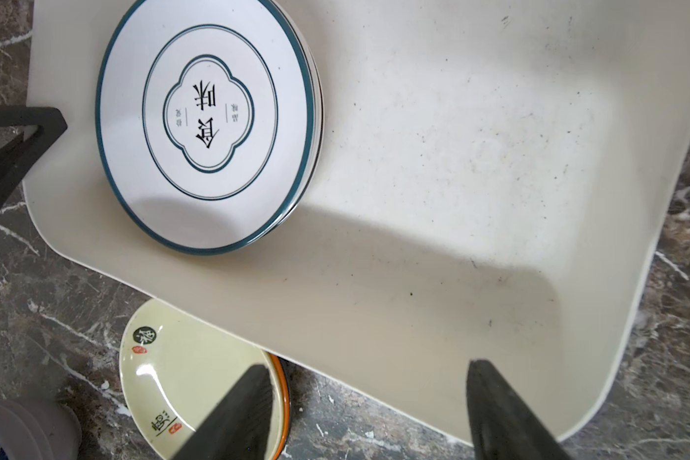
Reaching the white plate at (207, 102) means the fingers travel 11.3 cm left, 3.4 cm up and 17.7 cm forward.
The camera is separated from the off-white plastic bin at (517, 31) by 20.0 cm.
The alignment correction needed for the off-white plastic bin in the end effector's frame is 9.1 cm right and 7.8 cm up.
